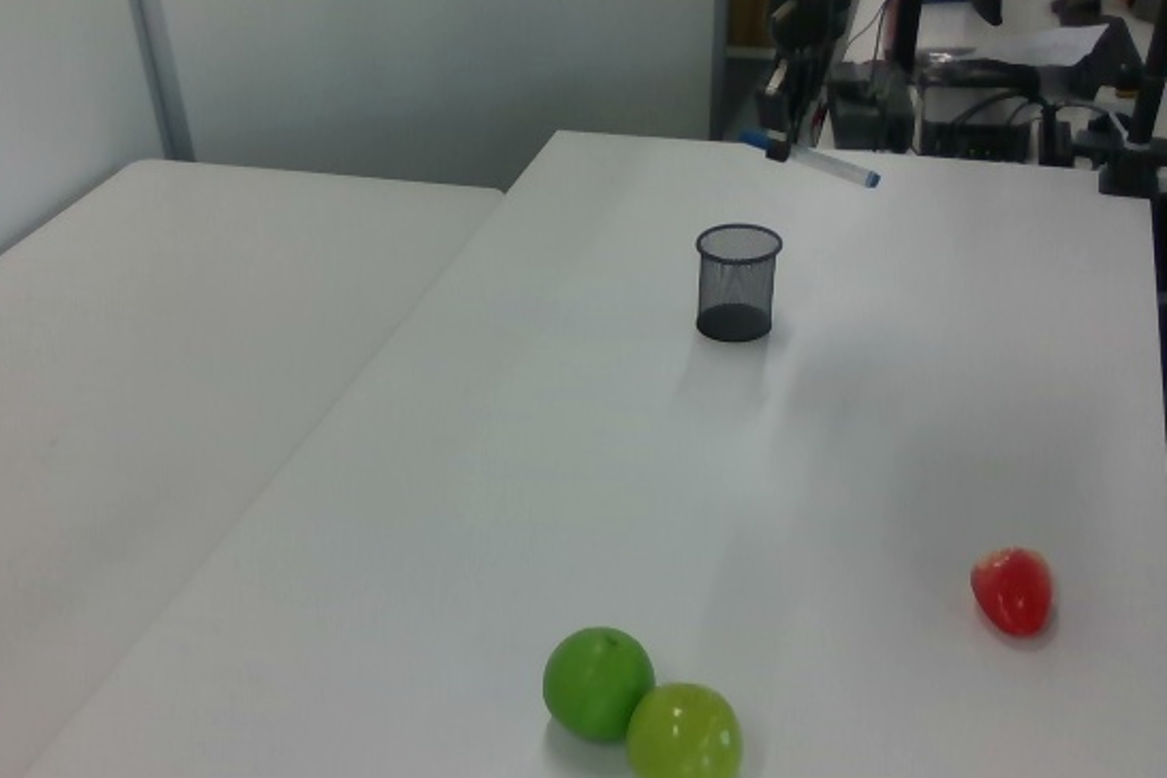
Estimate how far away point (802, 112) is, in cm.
125.4
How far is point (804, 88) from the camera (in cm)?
120.6
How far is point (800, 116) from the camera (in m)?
1.261
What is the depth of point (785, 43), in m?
1.169
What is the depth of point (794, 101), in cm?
121.8
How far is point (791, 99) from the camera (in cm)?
121.9
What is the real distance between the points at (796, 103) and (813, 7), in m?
0.100
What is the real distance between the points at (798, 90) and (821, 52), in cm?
4.0
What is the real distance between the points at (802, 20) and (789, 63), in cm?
4.2
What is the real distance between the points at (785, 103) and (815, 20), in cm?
7.6
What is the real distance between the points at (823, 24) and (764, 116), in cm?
9.8
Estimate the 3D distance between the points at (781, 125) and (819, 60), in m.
0.068
